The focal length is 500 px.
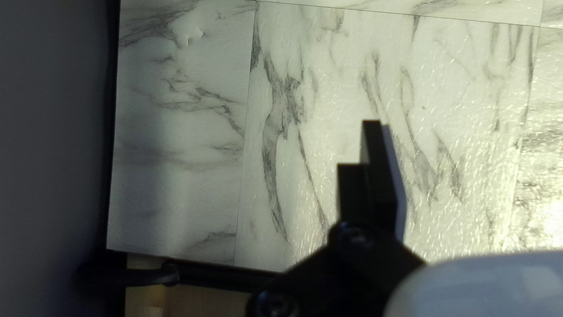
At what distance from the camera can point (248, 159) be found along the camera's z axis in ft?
1.910

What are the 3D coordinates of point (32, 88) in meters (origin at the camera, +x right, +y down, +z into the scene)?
(-0.234, -0.066, 0.488)

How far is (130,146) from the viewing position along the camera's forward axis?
1.979 ft

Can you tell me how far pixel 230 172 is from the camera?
588mm

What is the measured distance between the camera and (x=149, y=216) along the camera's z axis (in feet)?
2.010

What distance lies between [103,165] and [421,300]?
1.920 ft

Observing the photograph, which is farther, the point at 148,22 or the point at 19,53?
the point at 148,22

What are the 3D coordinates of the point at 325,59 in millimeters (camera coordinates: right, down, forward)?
(49, -110, 551)

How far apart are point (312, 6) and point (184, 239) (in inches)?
12.19

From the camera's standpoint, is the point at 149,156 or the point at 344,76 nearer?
the point at 344,76

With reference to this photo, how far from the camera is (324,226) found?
57.9cm

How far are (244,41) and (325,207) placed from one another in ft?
0.687

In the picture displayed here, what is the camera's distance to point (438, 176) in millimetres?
548

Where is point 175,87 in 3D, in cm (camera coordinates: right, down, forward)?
(-12.2, -8.3, 58.4)

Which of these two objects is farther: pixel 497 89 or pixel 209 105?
pixel 209 105

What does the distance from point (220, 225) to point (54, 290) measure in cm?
18.9

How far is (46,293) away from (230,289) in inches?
7.67

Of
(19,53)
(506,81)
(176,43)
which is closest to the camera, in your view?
(19,53)

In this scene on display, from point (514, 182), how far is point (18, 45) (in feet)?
1.686

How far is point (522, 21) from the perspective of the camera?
509mm

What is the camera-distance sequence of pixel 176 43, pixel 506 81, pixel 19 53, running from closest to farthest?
pixel 19 53 → pixel 506 81 → pixel 176 43

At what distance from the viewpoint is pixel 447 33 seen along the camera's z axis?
0.524 meters

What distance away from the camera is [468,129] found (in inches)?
21.06
